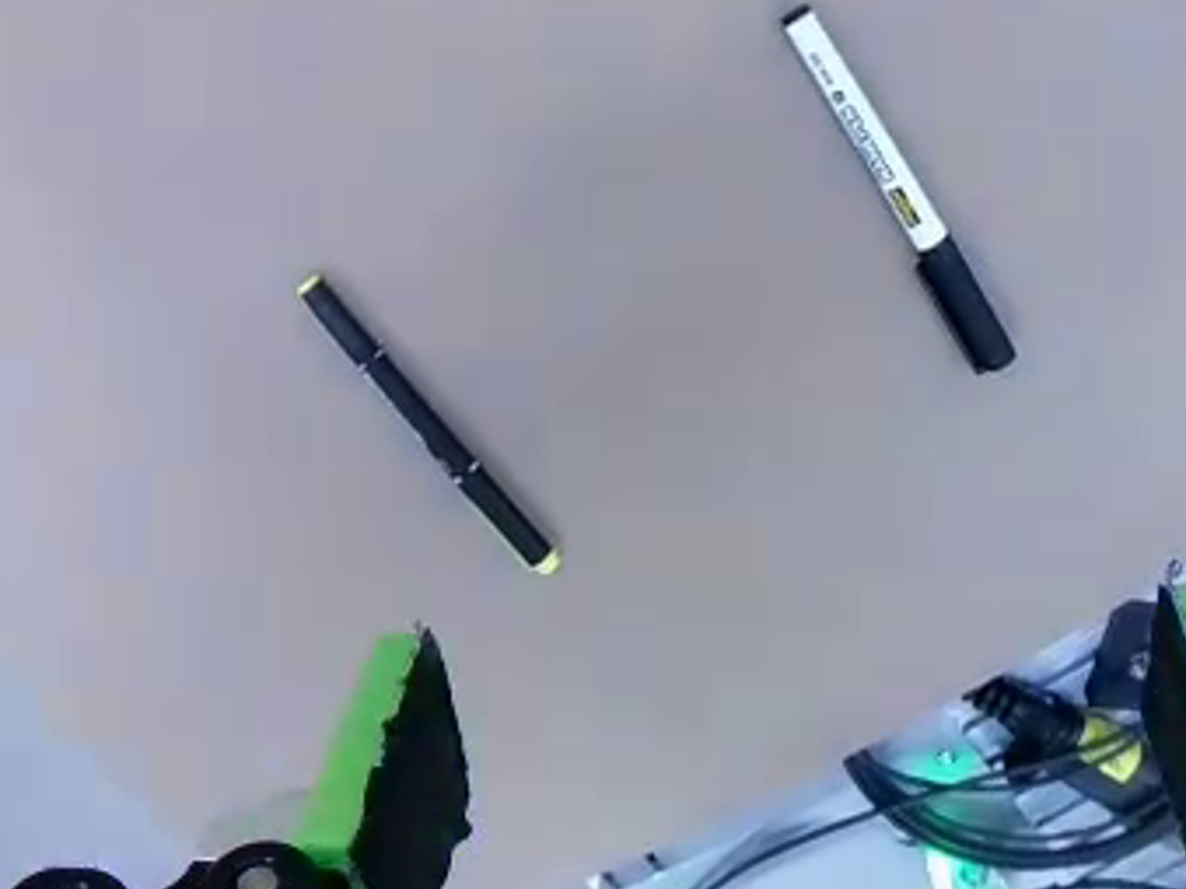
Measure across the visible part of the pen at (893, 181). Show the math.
Physical size ≈ 13.7 cm
Edges: (799, 12), (999, 369)
Apparent size = √((999 - 799)² + (369 - 12)²) = 409 px
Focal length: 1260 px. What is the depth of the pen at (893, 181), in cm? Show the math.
Depth = focal length × physical size / apparent size = 1260 × 13.7 / 409 = 42.2 cm
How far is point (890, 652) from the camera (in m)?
0.469
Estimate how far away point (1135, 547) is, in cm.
45.7
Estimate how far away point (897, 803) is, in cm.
63.8
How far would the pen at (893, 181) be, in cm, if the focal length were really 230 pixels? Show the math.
Depth = focal length × physical size / apparent size = 230 × 13.7 / 409 = 7.7 cm
